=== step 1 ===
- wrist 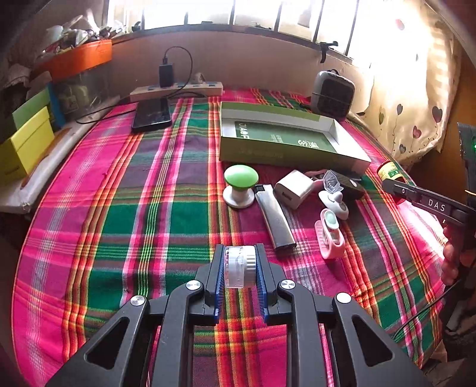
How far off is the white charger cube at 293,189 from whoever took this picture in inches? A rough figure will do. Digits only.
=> 7
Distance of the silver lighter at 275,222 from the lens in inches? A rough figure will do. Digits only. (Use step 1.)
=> 7
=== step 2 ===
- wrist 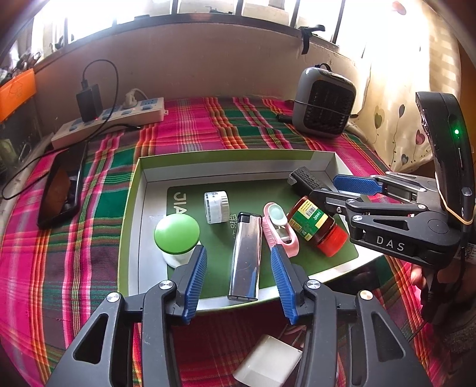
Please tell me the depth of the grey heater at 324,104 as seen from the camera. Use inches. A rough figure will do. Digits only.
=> 10
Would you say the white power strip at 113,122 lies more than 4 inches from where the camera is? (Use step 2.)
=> yep
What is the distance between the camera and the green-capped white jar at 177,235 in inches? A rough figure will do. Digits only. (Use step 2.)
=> 5
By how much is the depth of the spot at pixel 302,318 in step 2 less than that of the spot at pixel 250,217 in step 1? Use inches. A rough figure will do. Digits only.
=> 5
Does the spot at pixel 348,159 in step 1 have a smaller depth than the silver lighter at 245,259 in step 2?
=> nope
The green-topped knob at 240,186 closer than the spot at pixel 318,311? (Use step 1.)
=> nope
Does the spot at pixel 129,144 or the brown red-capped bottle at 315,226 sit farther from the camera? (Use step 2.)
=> spot at pixel 129,144
